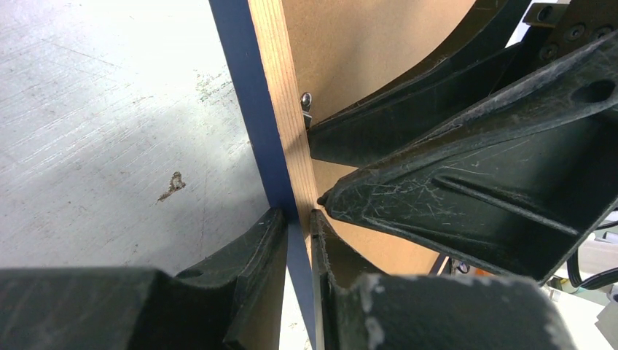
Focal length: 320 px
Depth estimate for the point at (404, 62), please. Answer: roughly 21.7 centimetres
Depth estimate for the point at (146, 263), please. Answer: roughly 11.0 centimetres
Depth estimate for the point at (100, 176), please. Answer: roughly 9.2 centimetres
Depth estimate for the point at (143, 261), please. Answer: roughly 10.9 centimetres
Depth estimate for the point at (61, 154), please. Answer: roughly 8.4 centimetres
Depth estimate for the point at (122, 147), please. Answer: roughly 9.5 centimetres
